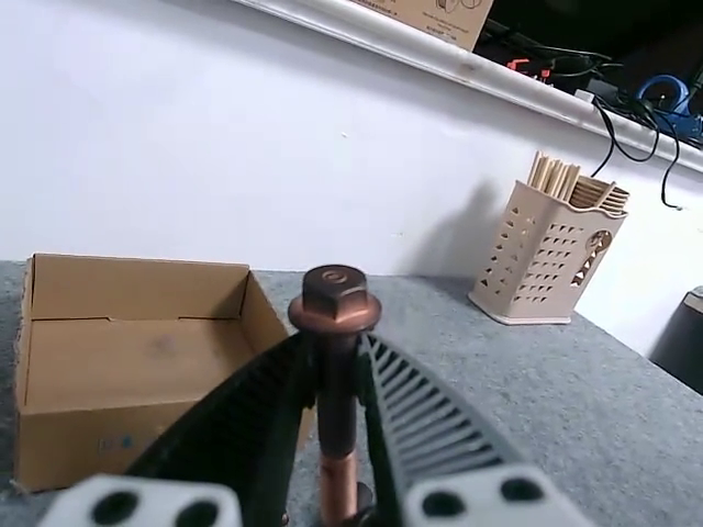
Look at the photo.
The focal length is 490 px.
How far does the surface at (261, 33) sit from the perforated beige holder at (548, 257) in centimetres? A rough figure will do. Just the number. 38
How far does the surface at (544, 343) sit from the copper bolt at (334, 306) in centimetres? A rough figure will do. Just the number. 51
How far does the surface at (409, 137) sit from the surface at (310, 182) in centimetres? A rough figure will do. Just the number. 12
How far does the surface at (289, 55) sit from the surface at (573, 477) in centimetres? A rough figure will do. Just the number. 41
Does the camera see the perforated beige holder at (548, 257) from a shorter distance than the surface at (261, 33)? no
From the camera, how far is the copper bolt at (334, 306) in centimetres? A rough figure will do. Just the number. 12
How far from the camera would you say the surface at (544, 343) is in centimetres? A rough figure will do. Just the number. 57
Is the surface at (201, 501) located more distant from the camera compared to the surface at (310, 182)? no
